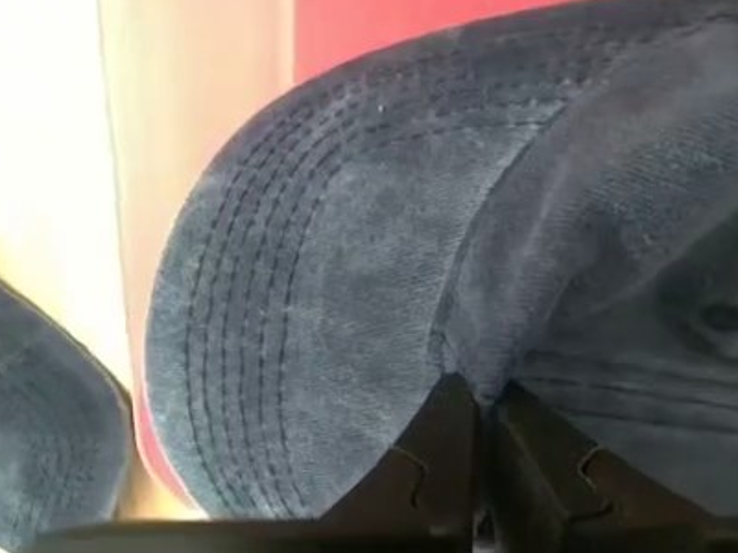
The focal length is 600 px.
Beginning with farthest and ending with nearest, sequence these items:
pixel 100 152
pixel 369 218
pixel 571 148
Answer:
pixel 100 152, pixel 369 218, pixel 571 148

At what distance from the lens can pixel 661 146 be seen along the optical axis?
0.317 ft

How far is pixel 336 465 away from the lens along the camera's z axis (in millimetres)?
135

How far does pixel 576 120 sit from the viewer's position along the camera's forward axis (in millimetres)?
106

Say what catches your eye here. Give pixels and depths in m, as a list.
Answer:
- blue denim hat [606,205]: 0.098 m

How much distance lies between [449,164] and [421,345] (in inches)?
1.46

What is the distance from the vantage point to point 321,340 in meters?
0.133

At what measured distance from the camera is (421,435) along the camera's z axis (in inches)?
3.07

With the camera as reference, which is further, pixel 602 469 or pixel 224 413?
pixel 224 413

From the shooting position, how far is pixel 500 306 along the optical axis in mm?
102

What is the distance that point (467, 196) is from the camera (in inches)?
4.62

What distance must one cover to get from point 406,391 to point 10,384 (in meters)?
0.231

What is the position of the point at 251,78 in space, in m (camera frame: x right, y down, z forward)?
(-0.041, -0.070, 0.218)

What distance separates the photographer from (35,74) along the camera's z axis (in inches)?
10.57

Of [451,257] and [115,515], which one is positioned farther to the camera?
[115,515]

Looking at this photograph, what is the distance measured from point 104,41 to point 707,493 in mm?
255

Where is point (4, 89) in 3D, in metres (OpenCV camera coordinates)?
(-0.159, -0.082, 0.280)

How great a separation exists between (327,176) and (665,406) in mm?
84
